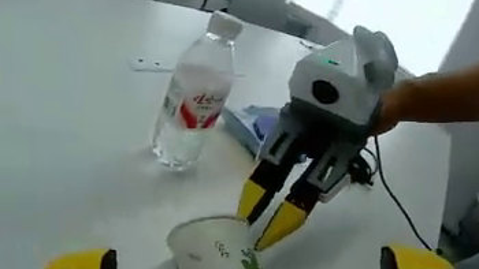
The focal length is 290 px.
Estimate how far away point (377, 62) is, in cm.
20.7
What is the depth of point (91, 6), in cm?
68.3
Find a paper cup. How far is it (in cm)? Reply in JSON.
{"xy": [211, 247], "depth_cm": 17.8}
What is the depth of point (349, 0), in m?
2.546
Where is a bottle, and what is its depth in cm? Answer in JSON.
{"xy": [200, 86], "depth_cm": 26.3}
